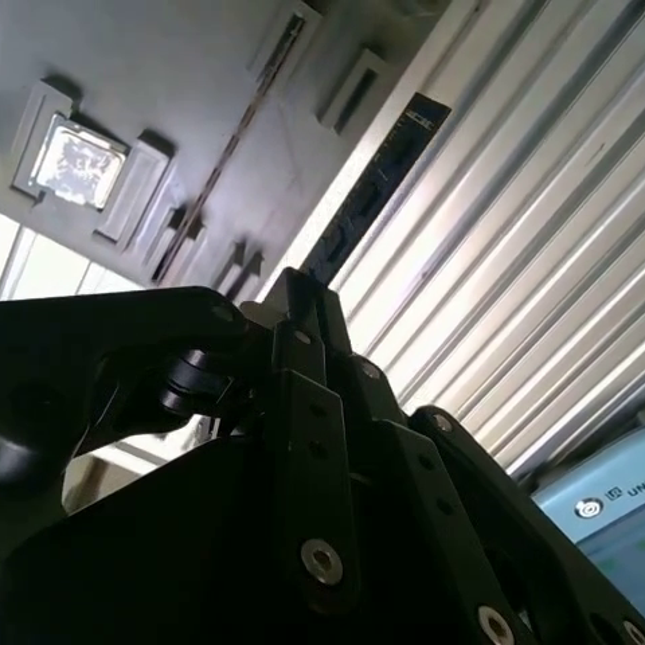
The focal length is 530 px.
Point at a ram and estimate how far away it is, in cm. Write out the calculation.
Pixel: (374, 190)
Opposite edges: (312, 274), (434, 100)
Size in the image = sqrt((434 - 312)^2 + (274 - 100)^2) = 213 px
Actual size: about 5.7 cm
Distance = focal length * actual size / size in the image = 530 * 5.7 / 213 = 14.2 cm
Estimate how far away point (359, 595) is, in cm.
6.2
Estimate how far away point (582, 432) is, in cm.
34.5
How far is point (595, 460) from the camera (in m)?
0.325
